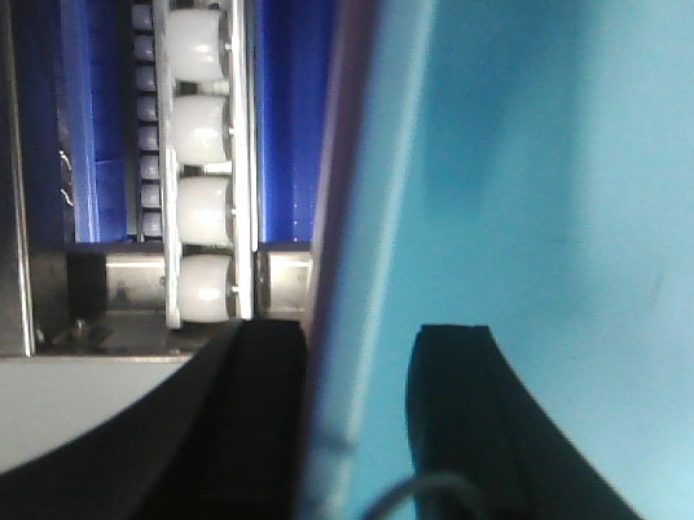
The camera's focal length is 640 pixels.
* **more distant: the roller rail near 198,119 or the blue box near 574,145:** The roller rail
* **depth reading for pixel 420,361:** 10.4 centimetres
* **depth at pixel 228,443:** 8.6 centimetres
* **farther from lens, pixel 378,215 or pixel 583,132:** Pixel 583,132
